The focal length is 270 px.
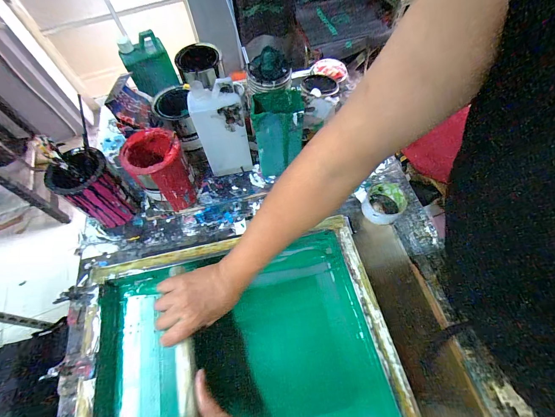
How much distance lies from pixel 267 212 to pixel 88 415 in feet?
1.347

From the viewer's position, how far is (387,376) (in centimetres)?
41.8

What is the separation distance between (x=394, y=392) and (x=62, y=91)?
2.287 metres

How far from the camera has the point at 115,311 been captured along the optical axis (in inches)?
19.58

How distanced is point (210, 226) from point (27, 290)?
1.448 meters

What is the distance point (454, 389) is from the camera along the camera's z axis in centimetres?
44.5

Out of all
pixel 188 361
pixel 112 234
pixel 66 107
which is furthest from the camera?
pixel 66 107

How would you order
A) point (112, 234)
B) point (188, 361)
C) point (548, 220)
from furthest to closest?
point (112, 234) > point (548, 220) > point (188, 361)

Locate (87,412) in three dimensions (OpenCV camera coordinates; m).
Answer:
(-0.287, 0.309, 0.407)

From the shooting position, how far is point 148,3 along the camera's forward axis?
1669 millimetres

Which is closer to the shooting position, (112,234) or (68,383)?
(68,383)

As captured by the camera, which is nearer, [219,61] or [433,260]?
[433,260]

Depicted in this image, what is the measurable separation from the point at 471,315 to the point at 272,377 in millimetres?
369

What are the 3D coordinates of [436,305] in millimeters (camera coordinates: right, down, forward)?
(299, 182, 506)

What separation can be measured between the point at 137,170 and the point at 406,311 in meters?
0.564

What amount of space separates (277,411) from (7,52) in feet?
6.194

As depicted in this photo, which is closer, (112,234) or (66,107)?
(112,234)

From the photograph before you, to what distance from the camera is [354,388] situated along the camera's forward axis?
439mm

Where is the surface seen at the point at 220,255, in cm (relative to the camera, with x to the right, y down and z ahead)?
(-11.2, 9.2, 52.9)

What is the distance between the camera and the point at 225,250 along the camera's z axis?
0.531 metres

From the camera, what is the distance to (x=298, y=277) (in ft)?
1.745

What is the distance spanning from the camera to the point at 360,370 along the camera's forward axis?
0.452m

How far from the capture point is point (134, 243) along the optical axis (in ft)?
1.912
